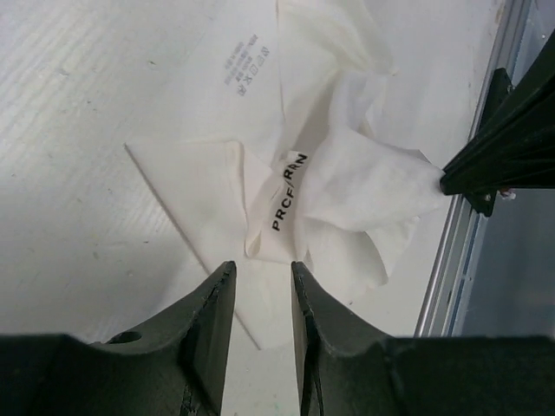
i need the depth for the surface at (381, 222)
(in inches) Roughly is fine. 8 inches.
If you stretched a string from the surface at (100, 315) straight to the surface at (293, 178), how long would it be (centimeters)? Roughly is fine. 13 centimeters.
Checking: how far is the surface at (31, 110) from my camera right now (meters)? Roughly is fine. 0.14 meters.
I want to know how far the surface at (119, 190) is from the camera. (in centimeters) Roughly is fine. 16 centimeters.
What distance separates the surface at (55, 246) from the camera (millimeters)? 147 millimeters.
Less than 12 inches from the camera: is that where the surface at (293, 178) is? Yes.
